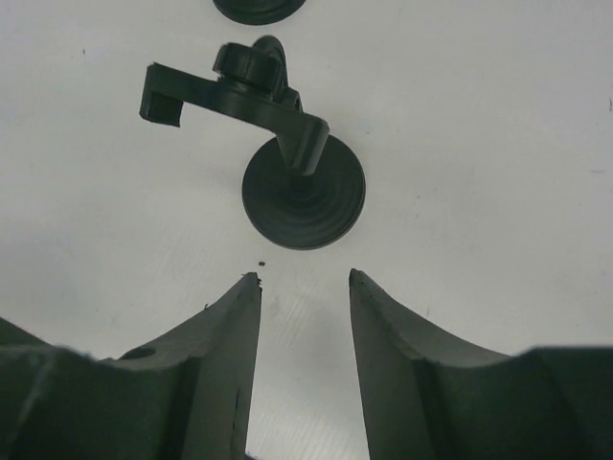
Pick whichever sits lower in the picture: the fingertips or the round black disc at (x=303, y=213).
the fingertips
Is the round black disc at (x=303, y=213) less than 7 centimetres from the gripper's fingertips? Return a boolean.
false
